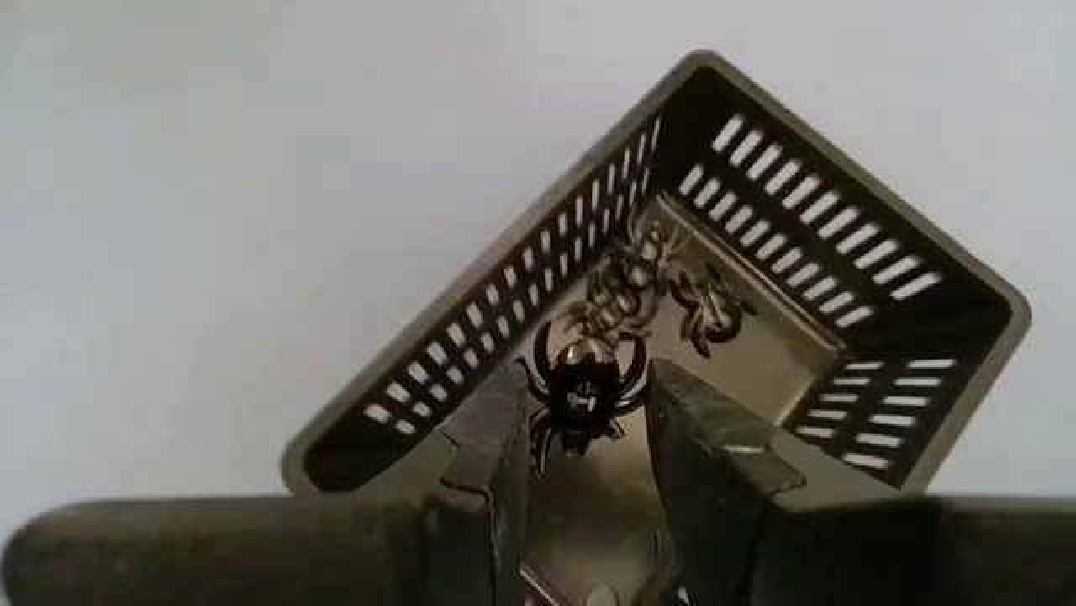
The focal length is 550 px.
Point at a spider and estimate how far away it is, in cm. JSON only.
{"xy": [715, 305], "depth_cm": 18.7}
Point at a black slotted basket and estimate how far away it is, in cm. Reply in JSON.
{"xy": [920, 317], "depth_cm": 15.6}
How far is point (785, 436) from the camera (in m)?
0.073
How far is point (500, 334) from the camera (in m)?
0.170
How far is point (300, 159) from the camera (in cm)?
19.7
